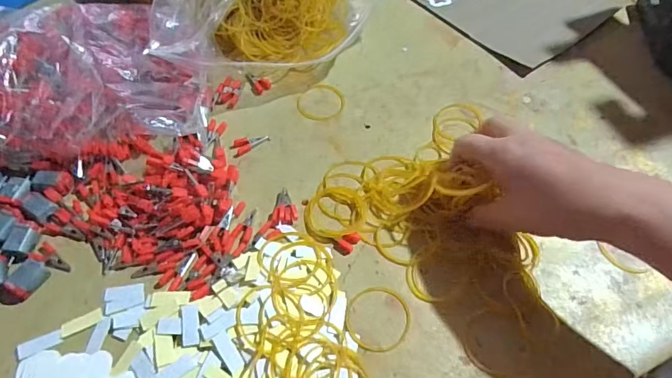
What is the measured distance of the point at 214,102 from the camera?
1.430ft

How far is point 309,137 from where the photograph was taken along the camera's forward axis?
425 mm

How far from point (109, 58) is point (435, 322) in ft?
1.16

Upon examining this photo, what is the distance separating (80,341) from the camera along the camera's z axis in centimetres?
31.1

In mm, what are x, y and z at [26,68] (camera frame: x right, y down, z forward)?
(-277, -108, 387)

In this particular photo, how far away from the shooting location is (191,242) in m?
0.35

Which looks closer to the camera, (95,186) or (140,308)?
(140,308)

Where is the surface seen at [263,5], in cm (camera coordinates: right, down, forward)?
(-8.1, -20.3, 48.0)

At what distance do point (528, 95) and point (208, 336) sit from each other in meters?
0.39

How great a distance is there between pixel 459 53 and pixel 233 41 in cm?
25.3

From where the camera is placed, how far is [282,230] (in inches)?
14.31

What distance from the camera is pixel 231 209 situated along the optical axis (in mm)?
368

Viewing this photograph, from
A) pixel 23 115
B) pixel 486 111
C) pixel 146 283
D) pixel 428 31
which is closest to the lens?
pixel 146 283

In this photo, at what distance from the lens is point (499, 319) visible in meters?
0.33

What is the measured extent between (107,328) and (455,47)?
0.44 meters

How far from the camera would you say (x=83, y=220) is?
0.36 m

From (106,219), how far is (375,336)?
0.24m

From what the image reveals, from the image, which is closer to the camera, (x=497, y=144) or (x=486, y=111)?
(x=497, y=144)

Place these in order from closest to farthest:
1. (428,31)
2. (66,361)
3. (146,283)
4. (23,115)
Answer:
(66,361), (146,283), (23,115), (428,31)

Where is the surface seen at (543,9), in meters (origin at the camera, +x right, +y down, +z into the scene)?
(0.256, -0.221, 0.532)

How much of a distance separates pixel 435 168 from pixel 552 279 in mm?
133

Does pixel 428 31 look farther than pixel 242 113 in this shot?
Yes

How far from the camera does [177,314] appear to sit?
0.32 metres
